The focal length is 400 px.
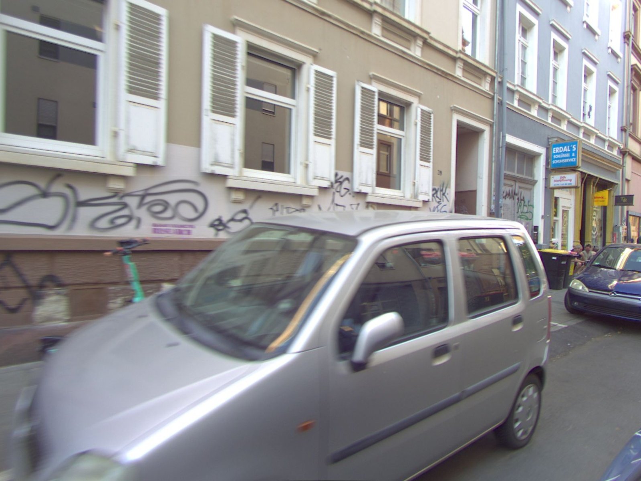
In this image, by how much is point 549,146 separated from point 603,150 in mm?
4838

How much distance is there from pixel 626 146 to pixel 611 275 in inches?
490

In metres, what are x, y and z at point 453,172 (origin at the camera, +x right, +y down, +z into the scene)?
(2.93, -1.43, 8.69)

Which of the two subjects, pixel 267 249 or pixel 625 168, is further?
pixel 625 168

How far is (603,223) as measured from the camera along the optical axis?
1573 centimetres

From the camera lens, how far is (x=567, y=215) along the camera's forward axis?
13.5m

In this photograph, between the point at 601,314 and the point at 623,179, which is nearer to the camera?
the point at 601,314

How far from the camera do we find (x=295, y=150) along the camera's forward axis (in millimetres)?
6279

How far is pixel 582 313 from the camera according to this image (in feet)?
24.6

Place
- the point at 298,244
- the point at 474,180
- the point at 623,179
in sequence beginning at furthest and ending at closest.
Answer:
the point at 623,179 > the point at 474,180 > the point at 298,244

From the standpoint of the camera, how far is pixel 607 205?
1564 centimetres

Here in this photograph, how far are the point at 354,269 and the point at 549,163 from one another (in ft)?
36.0

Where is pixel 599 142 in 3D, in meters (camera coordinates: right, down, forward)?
(10.12, -3.40, 14.16)

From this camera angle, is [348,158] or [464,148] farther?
[464,148]

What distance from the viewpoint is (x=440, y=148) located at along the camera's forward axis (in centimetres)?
836

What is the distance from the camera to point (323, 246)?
1988 millimetres

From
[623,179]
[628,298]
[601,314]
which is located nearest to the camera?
[628,298]

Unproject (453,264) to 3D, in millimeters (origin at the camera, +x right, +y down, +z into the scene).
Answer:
(1283, 227, 3825)

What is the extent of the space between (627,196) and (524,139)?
809cm

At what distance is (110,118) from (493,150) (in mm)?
8425

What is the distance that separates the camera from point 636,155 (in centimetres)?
1717

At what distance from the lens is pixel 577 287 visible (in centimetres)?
734

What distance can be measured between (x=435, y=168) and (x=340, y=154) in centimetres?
268
